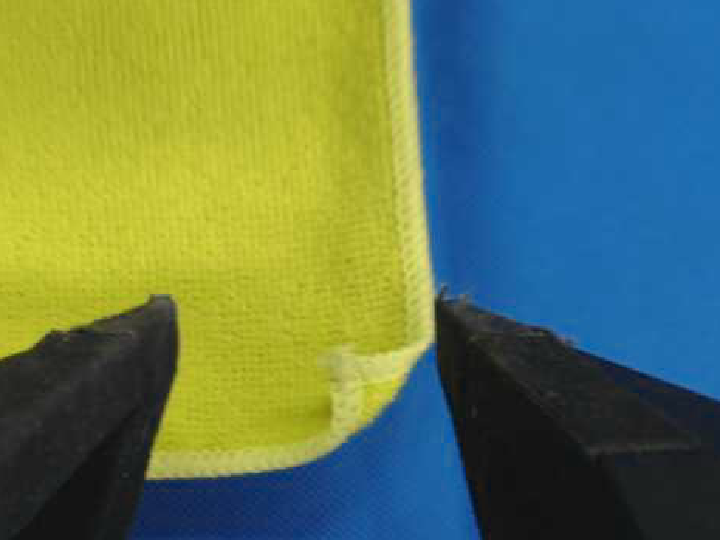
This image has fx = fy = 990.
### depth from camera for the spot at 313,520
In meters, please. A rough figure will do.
0.20 meters.

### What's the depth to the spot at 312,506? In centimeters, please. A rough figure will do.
Close to 20 centimeters.

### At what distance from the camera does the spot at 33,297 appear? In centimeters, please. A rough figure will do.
Estimated at 19 centimeters.

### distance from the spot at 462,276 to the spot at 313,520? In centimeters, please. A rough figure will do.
~6 centimeters

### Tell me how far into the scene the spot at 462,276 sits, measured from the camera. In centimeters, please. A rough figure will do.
Roughly 21 centimeters from the viewpoint.

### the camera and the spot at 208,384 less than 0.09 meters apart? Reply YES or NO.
NO

